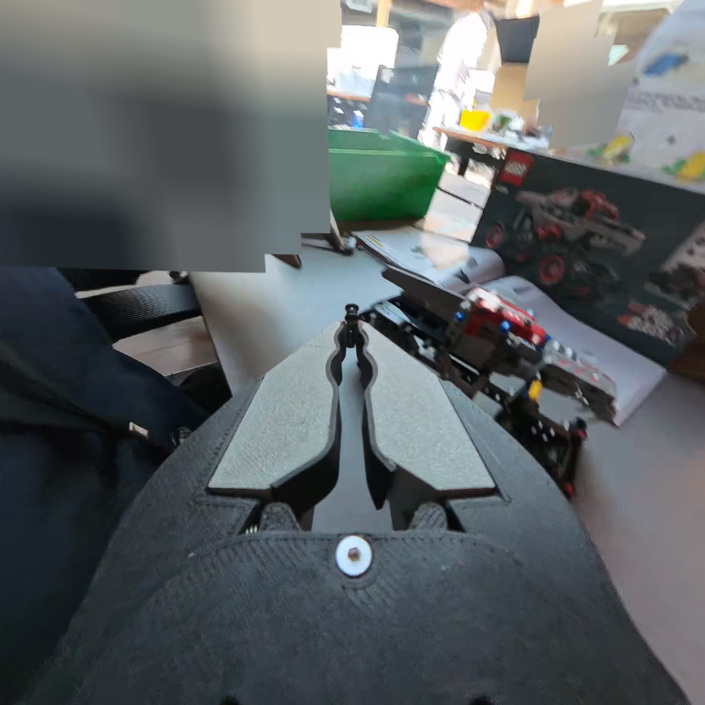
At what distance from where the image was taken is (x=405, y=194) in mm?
501

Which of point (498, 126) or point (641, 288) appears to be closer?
point (641, 288)

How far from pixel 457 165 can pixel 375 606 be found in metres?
2.818

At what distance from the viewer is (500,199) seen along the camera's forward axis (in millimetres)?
372

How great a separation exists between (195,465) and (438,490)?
5.5cm

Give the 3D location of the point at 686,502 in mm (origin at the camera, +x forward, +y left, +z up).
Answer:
(194, -219, -98)

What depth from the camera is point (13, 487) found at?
129 mm

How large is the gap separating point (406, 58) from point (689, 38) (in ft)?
20.174

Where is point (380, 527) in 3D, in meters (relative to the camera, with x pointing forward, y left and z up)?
(0.165, -0.015, -0.098)

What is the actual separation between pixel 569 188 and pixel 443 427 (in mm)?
364

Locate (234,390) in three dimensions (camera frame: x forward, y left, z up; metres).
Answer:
(0.223, 0.089, -0.029)

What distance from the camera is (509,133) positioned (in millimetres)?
2048

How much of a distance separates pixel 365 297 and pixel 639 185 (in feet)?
0.889

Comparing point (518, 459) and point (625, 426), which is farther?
point (625, 426)

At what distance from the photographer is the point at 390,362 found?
0.105 m

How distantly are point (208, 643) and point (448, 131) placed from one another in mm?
2608

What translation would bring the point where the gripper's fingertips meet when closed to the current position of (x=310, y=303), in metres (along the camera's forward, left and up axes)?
(0.163, 0.044, 0.038)

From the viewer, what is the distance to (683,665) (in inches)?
5.34

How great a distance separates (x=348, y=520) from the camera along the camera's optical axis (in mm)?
166

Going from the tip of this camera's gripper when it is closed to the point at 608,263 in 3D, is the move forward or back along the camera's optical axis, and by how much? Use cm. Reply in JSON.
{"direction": "forward", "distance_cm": 15.1}

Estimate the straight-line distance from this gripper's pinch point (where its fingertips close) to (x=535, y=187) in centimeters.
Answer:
32.7

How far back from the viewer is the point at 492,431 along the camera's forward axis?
0.258ft

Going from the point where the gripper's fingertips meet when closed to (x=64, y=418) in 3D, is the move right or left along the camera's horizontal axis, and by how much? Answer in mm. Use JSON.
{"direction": "left", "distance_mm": 159}

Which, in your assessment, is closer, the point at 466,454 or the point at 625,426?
the point at 466,454

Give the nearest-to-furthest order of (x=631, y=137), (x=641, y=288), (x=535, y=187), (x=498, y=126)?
(x=641, y=288) < (x=535, y=187) < (x=631, y=137) < (x=498, y=126)

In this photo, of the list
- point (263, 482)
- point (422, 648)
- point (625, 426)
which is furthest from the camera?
point (625, 426)

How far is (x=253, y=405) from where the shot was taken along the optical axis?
8.6 cm
